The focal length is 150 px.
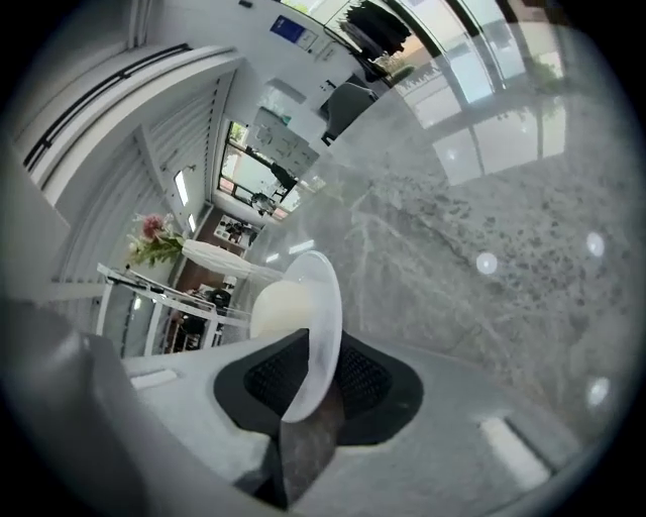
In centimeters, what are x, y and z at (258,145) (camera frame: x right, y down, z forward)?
(-118.4, -216.1, 248.0)

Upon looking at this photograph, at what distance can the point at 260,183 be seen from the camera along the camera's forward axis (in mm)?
4197

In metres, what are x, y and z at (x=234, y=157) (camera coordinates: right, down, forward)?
(-2.377, -2.790, 3.503)

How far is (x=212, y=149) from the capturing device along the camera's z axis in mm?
3015

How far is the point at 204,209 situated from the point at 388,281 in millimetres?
6383

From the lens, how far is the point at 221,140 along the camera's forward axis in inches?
113.95

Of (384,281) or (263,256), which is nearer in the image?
(384,281)

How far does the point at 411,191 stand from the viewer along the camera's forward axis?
4.10 inches

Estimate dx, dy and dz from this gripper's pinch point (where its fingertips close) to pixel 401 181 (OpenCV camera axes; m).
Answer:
(0.078, -0.119, 0.010)

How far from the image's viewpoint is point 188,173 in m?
2.707

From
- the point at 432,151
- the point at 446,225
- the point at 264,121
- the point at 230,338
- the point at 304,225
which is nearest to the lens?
the point at 446,225

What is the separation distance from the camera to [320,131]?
6.715 feet

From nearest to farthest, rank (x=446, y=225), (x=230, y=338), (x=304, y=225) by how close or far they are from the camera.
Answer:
(x=446, y=225) < (x=304, y=225) < (x=230, y=338)

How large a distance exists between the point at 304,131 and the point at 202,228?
4.670 metres

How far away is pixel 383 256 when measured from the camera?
4.14 inches

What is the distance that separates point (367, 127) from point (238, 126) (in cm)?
422.7

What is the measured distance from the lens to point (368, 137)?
0.632ft

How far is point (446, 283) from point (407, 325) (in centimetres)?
3.1

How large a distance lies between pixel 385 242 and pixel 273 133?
315.9cm

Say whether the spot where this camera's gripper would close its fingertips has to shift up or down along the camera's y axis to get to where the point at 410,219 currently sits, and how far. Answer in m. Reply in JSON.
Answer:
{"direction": "up", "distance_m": 0.079}

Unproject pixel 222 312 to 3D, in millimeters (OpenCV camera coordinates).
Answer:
(-827, 477, 1132)

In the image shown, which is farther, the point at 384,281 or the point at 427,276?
the point at 384,281

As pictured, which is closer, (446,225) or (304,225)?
(446,225)

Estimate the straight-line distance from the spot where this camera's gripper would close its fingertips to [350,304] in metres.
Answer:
0.035

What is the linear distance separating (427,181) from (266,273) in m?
0.299

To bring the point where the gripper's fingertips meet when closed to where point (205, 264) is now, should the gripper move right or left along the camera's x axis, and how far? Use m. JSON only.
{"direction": "left", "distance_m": 0.329}

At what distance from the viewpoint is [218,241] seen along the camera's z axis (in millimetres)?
4775
